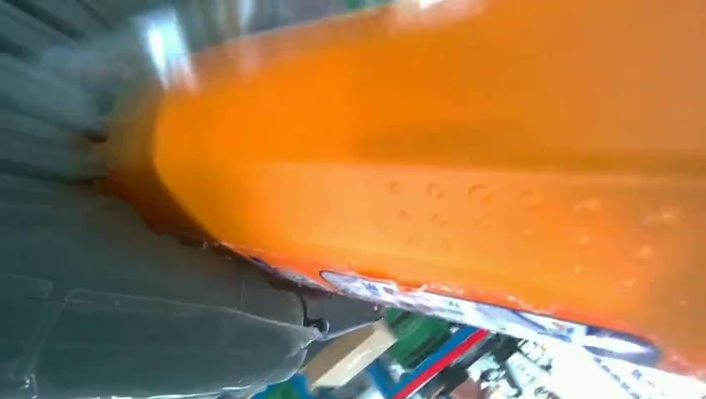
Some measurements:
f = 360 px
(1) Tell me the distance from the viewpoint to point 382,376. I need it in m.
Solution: 2.204
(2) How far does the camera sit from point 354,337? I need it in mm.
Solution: 860
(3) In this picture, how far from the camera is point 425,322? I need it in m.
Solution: 2.197
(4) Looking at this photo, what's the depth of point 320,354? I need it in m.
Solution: 0.824
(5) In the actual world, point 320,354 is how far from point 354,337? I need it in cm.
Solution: 9.0
